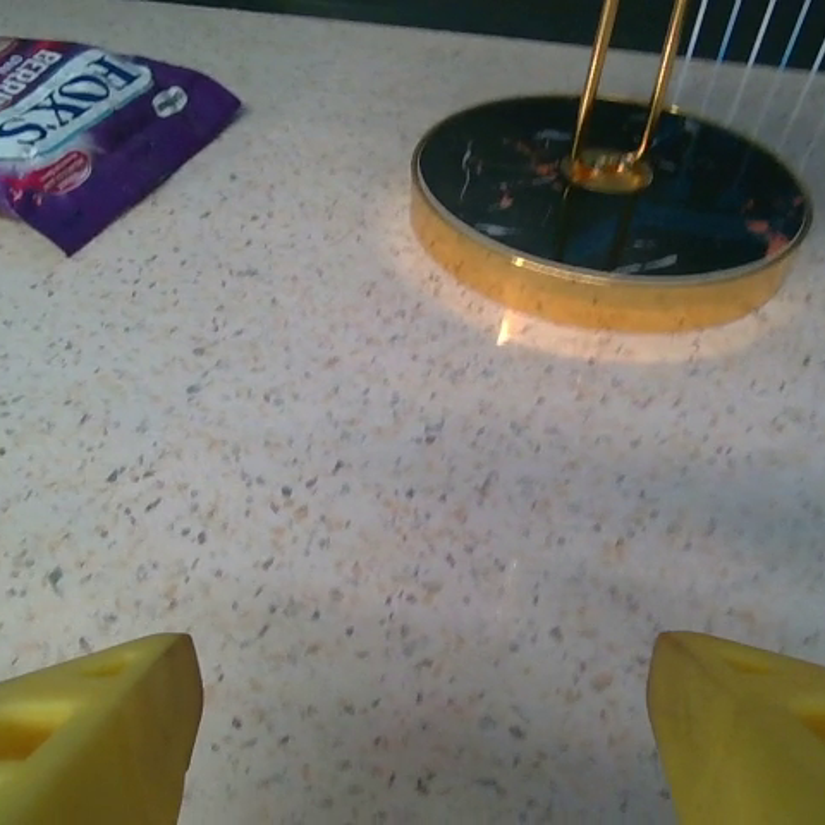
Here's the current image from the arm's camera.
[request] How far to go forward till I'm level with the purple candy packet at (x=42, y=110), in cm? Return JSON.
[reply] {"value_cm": 22.8}
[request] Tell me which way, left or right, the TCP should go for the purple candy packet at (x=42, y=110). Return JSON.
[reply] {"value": "left"}
